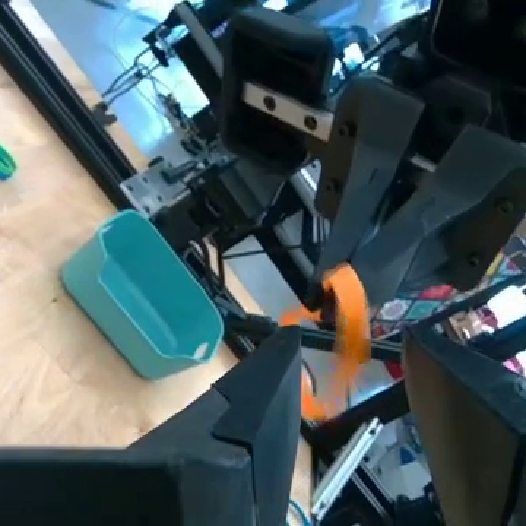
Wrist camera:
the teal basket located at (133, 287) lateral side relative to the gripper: left
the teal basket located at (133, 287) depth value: 49.1 centimetres
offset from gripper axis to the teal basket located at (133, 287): left: 18.9 centimetres and down: 13.1 centimetres
